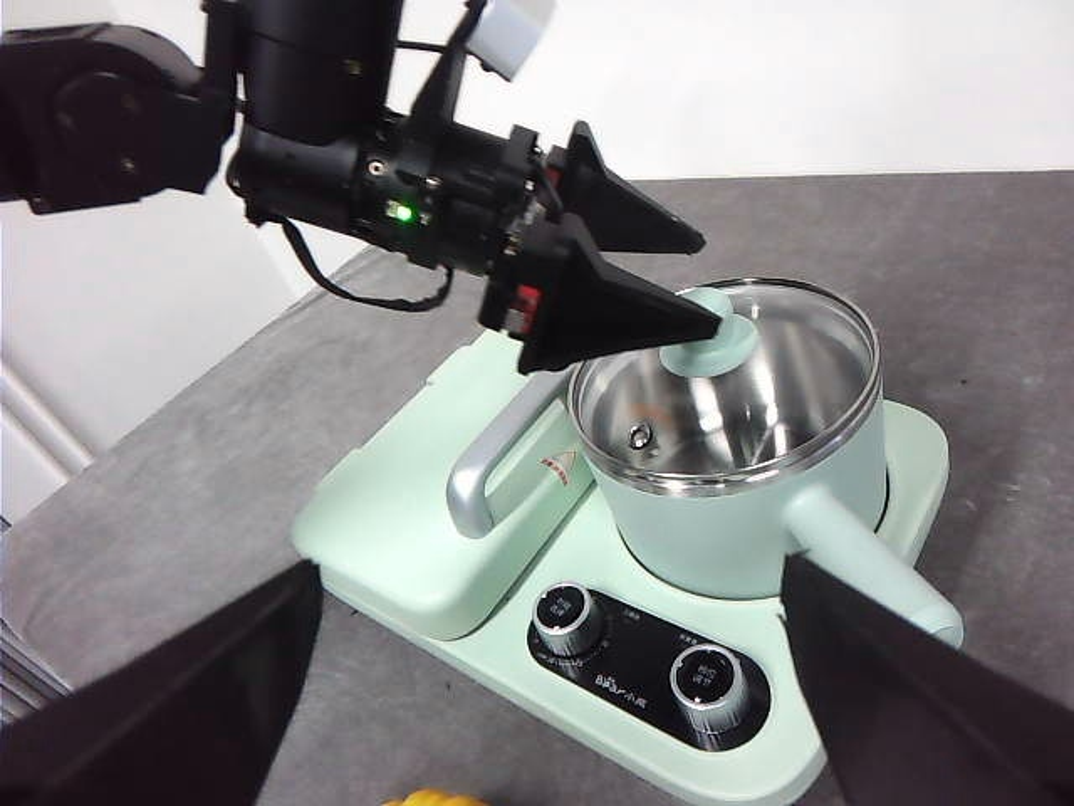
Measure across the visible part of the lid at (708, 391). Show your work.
Physical span ≈ 15.3 cm
Opposite edges: (579, 432), (876, 338)
Apparent span = sqrt((876 - 579)^2 + (432 - 338)^2) = 312 px
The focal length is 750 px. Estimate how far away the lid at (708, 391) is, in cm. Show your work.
Distance from the camera = focal length * physical span / apparent span = 750 * 15.3 / 312 = 36.8 cm
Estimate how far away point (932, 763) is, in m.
0.081
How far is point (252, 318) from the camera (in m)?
1.594
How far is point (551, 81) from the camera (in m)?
0.918
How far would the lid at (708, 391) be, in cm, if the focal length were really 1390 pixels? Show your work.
Distance from the camera = focal length * physical span / apparent span = 1390 * 15.3 / 312 = 68.2 cm
